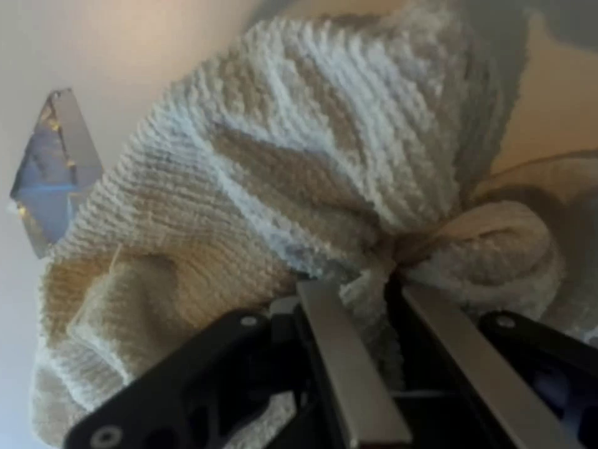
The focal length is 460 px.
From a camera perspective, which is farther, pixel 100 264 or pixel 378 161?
pixel 100 264

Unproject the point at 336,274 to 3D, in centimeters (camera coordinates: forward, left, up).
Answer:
(13.3, -1.1, -1.4)

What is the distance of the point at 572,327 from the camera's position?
145 millimetres

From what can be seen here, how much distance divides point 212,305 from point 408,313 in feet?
0.20

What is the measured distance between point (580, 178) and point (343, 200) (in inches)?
2.93

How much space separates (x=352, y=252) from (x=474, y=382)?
47 millimetres

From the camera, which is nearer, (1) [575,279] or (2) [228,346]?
(2) [228,346]

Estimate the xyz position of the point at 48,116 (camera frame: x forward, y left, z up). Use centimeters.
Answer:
(16.6, 9.4, 4.1)

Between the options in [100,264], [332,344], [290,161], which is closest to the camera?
[332,344]

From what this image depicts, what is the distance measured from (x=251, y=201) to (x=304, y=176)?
16mm

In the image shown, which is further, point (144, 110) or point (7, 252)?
point (7, 252)

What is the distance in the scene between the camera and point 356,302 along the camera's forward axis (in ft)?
0.42

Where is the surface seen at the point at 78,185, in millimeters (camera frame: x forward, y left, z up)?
(178, 89, 16)

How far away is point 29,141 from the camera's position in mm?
172

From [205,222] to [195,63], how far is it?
5.4 centimetres

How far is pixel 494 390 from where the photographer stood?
3.53 inches

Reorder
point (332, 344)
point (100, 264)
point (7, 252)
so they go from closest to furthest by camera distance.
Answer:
1. point (332, 344)
2. point (100, 264)
3. point (7, 252)

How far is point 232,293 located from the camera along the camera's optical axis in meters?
0.14

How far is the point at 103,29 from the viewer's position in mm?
150

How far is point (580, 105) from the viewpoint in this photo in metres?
0.15

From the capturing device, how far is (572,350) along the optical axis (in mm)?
115

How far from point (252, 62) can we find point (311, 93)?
0.80 inches

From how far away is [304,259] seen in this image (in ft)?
0.43
